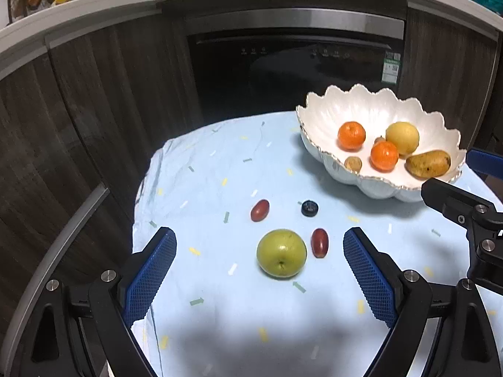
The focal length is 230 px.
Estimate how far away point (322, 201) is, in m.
0.29
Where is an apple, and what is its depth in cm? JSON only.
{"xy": [282, 253], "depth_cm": 19.0}
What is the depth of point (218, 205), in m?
0.29
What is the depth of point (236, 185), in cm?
31.4
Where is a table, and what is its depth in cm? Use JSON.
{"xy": [226, 153], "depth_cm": 37.3}
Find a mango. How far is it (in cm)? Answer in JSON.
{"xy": [428, 164], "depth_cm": 26.1}
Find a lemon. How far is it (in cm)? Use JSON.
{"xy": [402, 137], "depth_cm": 30.2}
